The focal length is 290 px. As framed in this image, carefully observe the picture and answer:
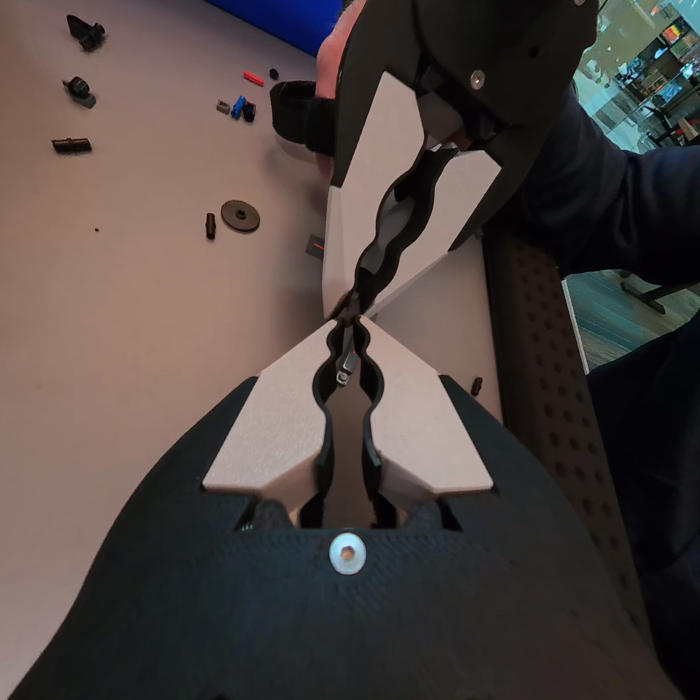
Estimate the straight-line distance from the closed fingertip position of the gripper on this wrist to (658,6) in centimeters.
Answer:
569.3

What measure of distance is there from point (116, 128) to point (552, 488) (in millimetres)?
273

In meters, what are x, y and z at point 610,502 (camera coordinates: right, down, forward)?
(0.197, 0.115, 0.222)

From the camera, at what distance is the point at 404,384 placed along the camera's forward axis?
0.300ft

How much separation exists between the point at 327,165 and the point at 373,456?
167 millimetres

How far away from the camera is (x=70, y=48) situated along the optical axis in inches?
7.23

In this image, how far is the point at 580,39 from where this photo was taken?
110mm

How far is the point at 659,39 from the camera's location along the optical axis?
3390 mm

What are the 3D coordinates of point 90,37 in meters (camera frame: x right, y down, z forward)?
(-0.163, -0.197, 0.185)

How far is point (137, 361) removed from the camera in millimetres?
141

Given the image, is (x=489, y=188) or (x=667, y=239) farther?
(x=667, y=239)

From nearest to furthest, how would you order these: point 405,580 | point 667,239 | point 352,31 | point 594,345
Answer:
1. point 405,580
2. point 352,31
3. point 667,239
4. point 594,345

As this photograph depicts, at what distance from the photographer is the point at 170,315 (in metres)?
0.154

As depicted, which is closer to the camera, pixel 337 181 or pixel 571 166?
pixel 337 181

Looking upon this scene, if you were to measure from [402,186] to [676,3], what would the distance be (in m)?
5.696

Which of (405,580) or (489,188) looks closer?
(405,580)

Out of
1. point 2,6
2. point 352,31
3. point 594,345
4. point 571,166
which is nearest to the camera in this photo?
point 352,31

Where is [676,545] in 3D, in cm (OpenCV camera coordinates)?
(26.0, 15.5, 23.4)

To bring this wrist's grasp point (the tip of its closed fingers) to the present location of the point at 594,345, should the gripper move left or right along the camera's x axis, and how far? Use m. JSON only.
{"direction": "right", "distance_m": 1.553}

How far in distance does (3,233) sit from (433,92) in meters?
0.203

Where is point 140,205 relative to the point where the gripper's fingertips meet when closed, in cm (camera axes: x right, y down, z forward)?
(-12.0, -6.7, 1.6)

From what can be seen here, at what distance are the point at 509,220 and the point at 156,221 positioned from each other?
0.320m

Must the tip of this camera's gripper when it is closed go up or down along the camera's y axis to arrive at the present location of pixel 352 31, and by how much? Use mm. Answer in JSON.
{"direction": "up", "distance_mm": 92}

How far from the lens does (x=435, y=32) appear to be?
10.0 cm

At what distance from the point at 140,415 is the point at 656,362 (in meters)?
0.449

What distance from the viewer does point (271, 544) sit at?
50 mm

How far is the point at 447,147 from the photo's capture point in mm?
146
